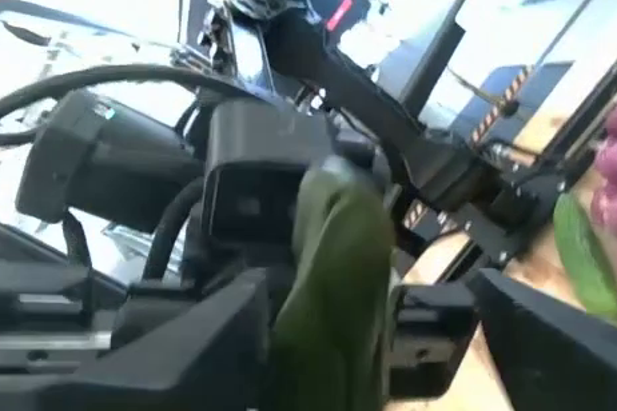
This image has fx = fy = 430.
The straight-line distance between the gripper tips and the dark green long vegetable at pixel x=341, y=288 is 0.9 inches.
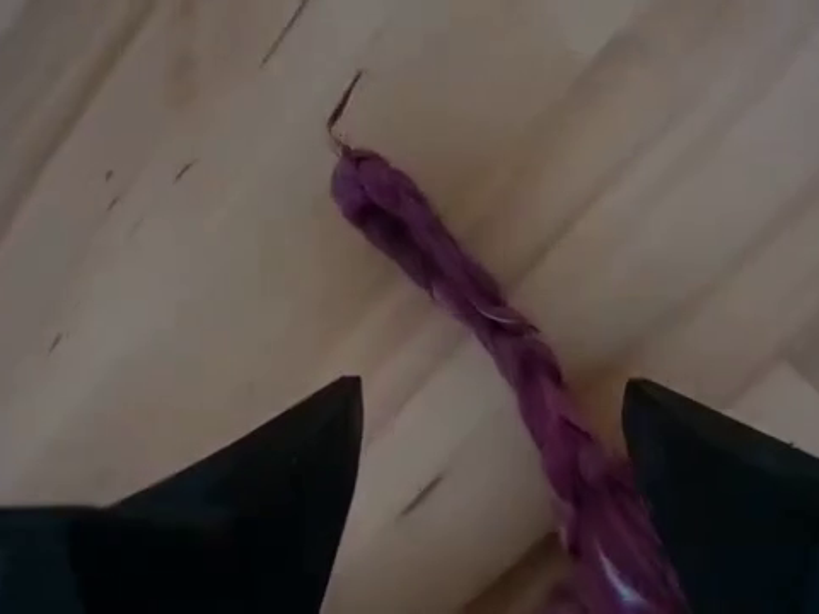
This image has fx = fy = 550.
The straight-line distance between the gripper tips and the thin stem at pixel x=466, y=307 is 1.6 inches.
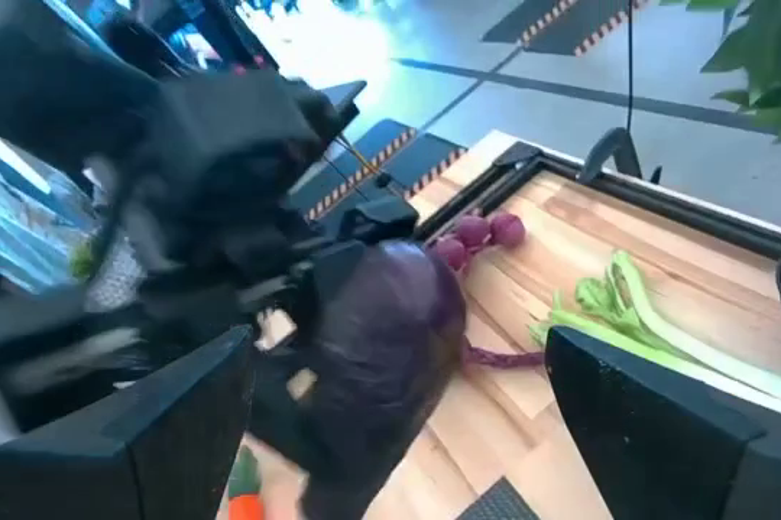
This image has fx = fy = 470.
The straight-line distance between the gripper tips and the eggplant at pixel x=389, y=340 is 2.3 inches.
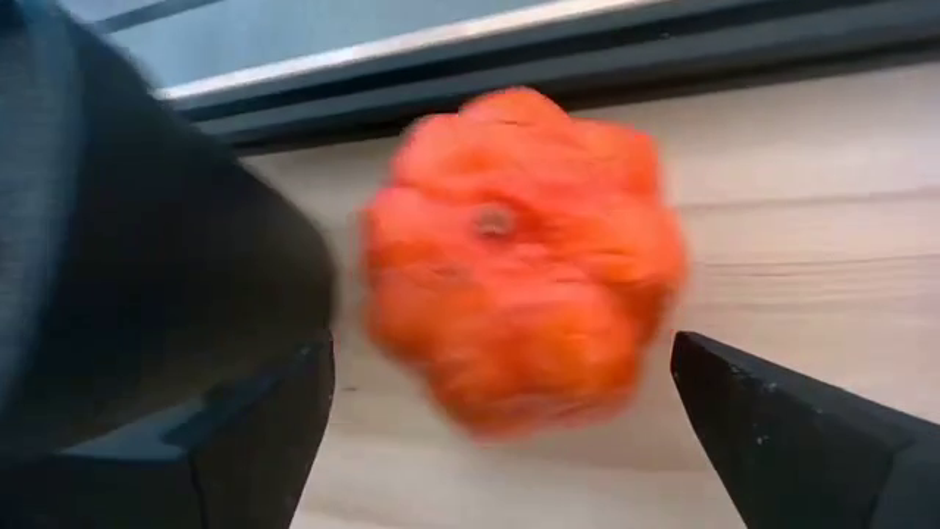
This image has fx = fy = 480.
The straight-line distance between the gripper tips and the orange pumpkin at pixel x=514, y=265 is 1.0 inches.
